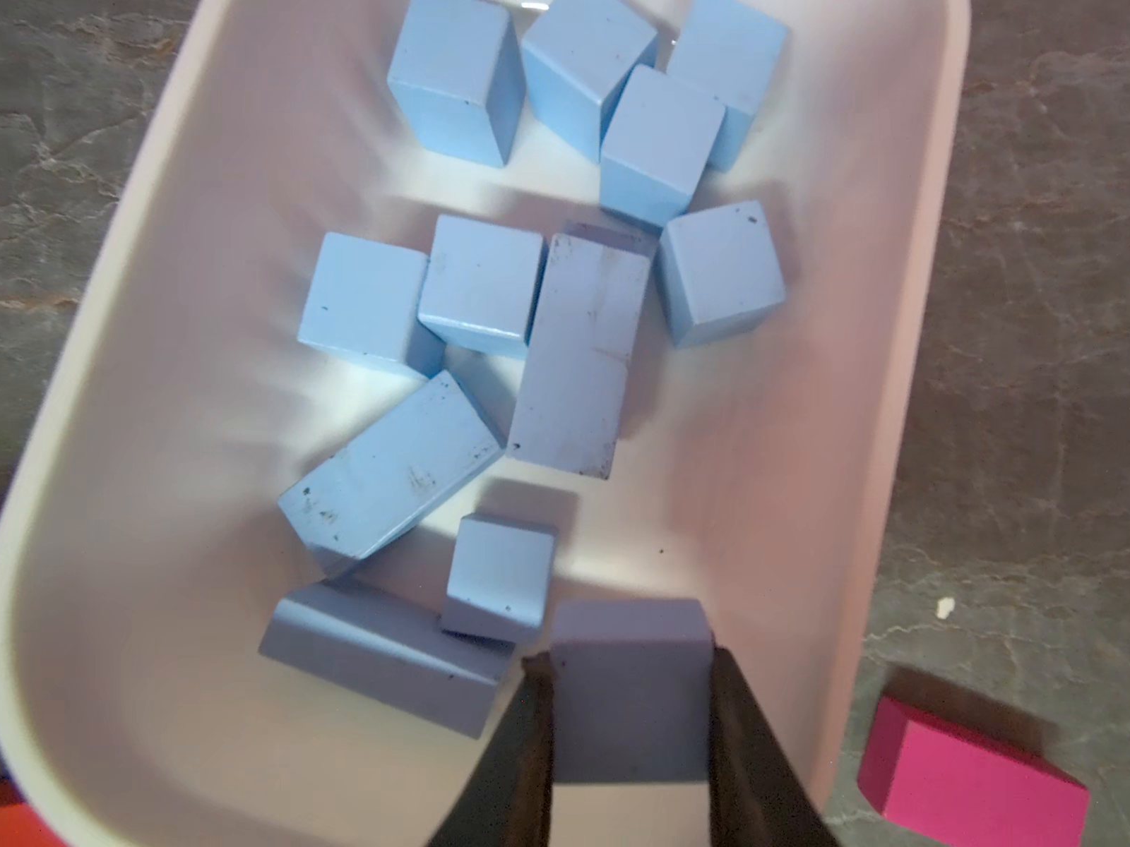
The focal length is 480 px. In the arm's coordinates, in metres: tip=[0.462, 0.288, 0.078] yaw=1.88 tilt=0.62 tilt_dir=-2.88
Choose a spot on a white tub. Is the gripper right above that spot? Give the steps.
White tub: at (165, 739)
Where the gripper would land: (623, 686)
Offset right in the image: about -0.094 m
Offset up in the image: about -0.012 m
Image right, in the arm's axes = (cos(yaw), sin(yaw)) = (cos(1.88), sin(1.88)) = (-0.304, 0.953)
Image up, in the arm's axes = (-sin(yaw), cos(yaw)) = (-0.953, -0.304)
Move = offset right * image right + offset up * image up = -0.094 * (-0.304, 0.953) + (-0.012) * (-0.953, -0.304) = (0.040, -0.086) m
New position = tip + move = (0.462, 0.288) + (0.040, -0.086) = (0.502, 0.202) m
Length of the move = sqrt(0.040^2 + (-0.086)^2) = 0.095 m
Lined up (within 0.02 m)? 0.095 >= 0.02, so no
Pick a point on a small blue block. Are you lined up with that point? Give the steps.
Small blue block: at (669, 118)
Where the gripper would land: (623, 686)
Offset right in the image: about 0.013 m
Offset up in the image: about 0.136 m
Image right, in the arm's axes = (cos(yaw), sin(yaw)) = (cos(1.88), sin(1.88)) = (-0.304, 0.953)
Image up, in the arm's axes = (-sin(yaw), cos(yaw)) = (-0.953, -0.304)
Move = offset right * image right + offset up * image up = 0.013 * (-0.304, 0.953) + 0.136 * (-0.953, -0.304) = (-0.134, -0.029) m
New position = tip + move = (0.462, 0.288) + (-0.134, -0.029) = (0.328, 0.259) m
Length of the move = sqrt((-0.134)^2 + (-0.029)^2) = 0.137 m
Lined up (within 0.02 m)? 0.137 >= 0.02, so no
